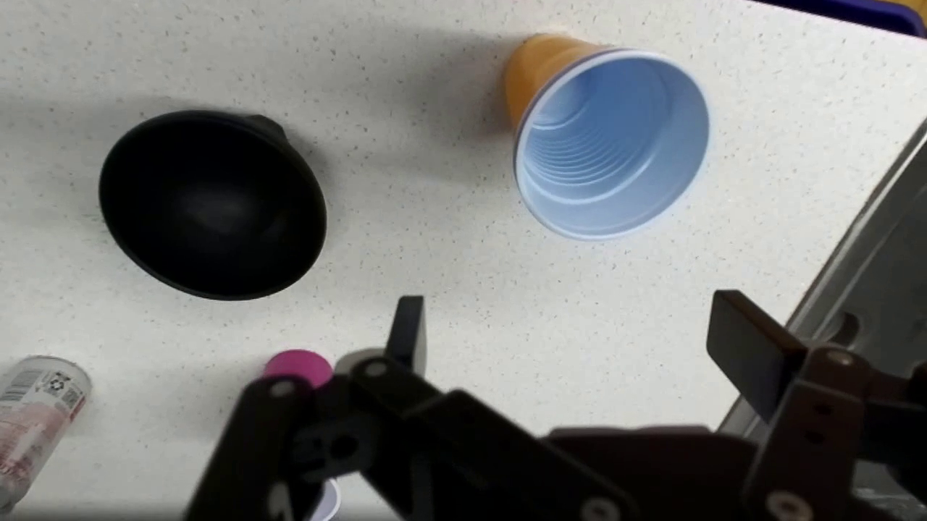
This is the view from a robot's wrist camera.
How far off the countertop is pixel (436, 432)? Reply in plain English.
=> It's 28.6 cm up.
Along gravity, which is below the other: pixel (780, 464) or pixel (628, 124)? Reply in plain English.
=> It's pixel (628, 124).
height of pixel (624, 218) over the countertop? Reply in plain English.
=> It's 11.7 cm up.
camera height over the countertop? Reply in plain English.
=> It's 34.4 cm up.
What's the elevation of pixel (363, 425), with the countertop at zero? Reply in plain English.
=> It's 27.3 cm up.
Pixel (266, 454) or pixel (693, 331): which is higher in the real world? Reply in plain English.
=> It's pixel (266, 454).
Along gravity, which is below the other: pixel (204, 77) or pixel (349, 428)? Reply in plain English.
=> It's pixel (204, 77).
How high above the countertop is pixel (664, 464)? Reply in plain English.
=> Its height is 29.5 cm.
